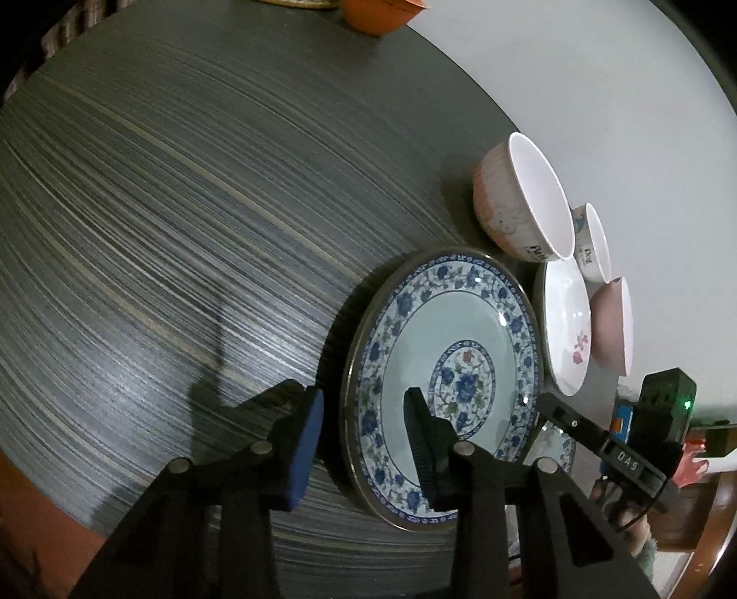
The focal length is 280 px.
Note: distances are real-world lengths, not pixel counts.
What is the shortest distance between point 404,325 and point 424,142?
0.540ft

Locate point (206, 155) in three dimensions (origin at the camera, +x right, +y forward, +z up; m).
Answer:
(-0.091, 0.125, 0.092)

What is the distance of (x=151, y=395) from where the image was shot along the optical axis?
10.6cm

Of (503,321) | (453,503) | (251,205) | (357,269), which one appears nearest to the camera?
(453,503)

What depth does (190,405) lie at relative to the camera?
116 mm

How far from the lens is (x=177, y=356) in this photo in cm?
11.5

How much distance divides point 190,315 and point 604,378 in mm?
683

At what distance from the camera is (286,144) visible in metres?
0.149

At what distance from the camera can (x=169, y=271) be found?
116 millimetres

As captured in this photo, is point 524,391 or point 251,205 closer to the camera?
point 251,205

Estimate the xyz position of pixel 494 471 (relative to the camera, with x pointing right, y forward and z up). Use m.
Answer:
(0.035, 0.063, -0.042)

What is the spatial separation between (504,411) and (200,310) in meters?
0.235

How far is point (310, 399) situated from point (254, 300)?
0.204 ft

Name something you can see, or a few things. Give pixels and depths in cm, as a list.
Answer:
- dark round table (161,207): 11.3 cm
- small blue-and-white floral plate (441,367): 18.3 cm

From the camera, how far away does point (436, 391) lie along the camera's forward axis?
0.179 metres

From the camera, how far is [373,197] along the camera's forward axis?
17.7 centimetres

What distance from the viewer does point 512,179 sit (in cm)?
16.3

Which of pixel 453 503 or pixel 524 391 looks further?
pixel 524 391
